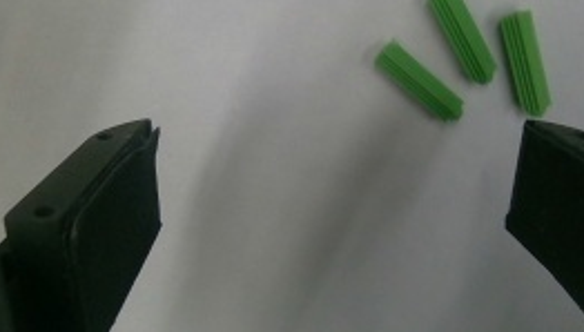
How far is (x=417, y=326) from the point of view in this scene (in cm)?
14.3

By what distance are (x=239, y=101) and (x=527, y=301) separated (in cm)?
9.7

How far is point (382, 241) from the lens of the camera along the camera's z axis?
0.448ft

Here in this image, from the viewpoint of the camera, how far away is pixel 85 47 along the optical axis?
0.130 m

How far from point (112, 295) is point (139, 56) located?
0.073 meters

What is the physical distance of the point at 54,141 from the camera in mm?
138

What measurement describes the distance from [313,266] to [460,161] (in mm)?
50

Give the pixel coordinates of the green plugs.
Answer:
(462, 34)

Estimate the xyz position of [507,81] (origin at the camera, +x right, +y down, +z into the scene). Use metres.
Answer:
(0.054, -0.021, 0.121)

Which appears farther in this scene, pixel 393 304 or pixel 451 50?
pixel 393 304

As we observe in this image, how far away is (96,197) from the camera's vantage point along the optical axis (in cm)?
7.3

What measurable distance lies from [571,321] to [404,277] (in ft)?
0.157

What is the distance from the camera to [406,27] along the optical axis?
12.0 centimetres

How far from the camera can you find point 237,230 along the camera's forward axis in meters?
0.140

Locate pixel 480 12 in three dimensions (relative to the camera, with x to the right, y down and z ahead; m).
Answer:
(0.046, -0.038, 0.118)

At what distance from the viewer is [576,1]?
0.376 ft
